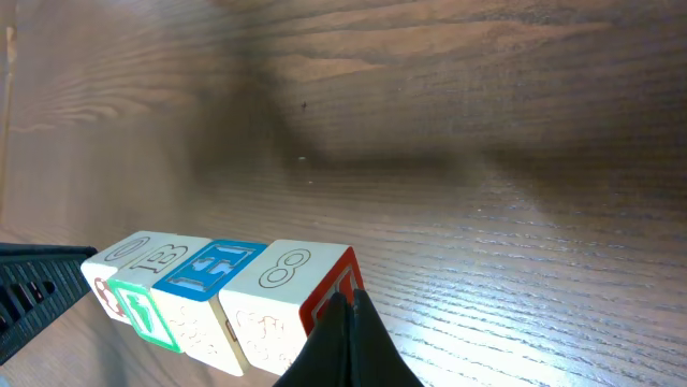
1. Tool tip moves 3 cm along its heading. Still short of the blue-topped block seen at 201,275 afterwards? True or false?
False
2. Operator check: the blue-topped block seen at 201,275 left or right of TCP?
Left
